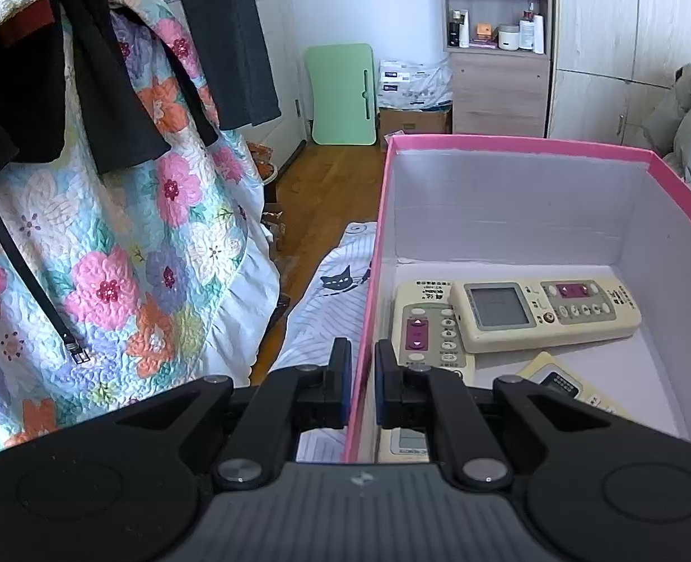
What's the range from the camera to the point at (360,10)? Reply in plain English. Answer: Looking through the camera, the point at (360,10) is about 1.824 m away.
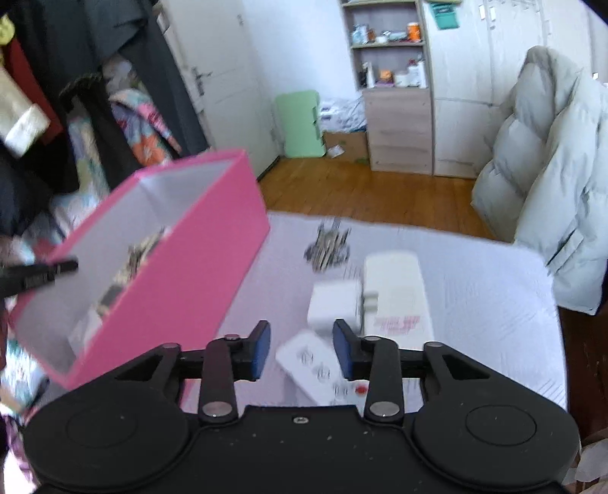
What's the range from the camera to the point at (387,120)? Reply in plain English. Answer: Looking through the camera, the point at (387,120) is about 1.619 m away.
